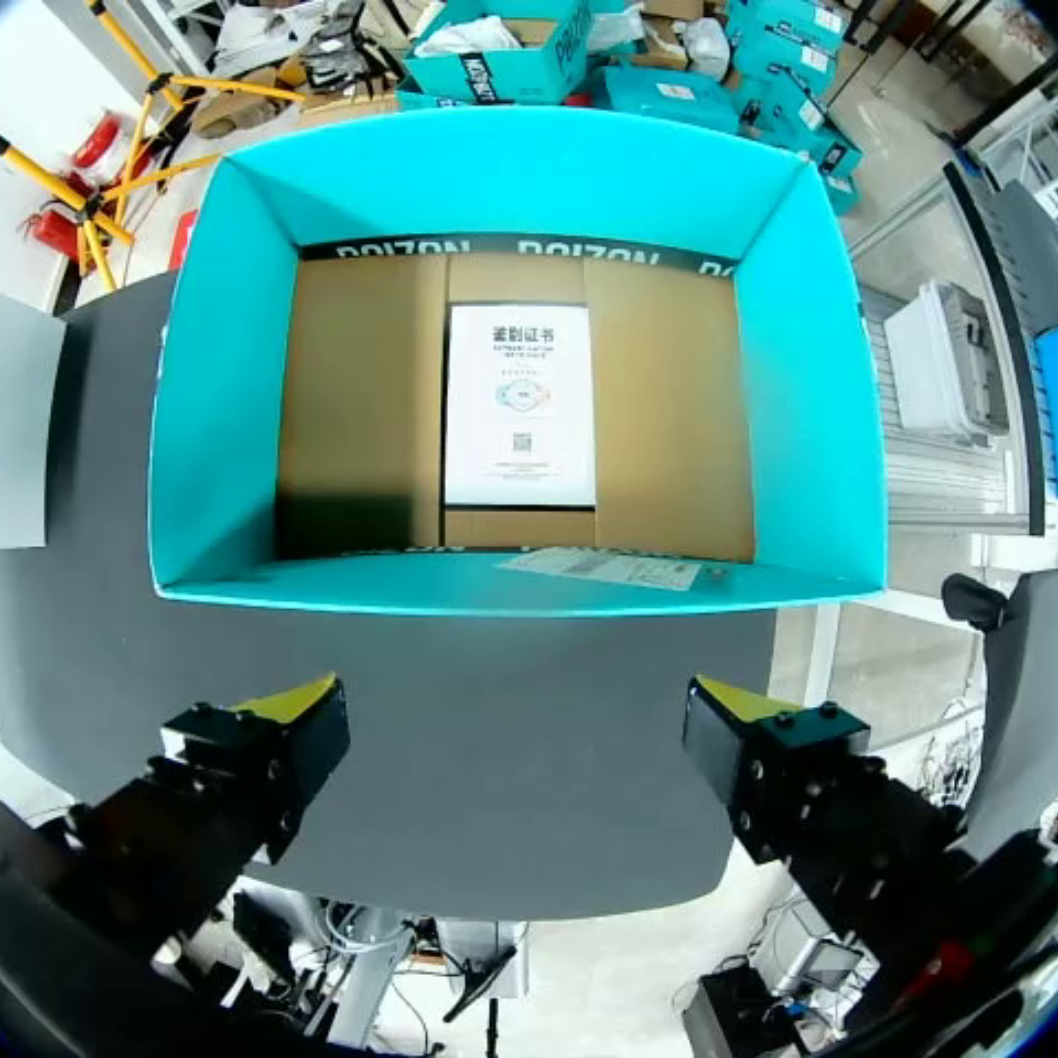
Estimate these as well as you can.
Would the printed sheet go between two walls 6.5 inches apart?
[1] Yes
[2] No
[1] Yes
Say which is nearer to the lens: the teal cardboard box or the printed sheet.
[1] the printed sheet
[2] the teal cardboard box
[2] the teal cardboard box
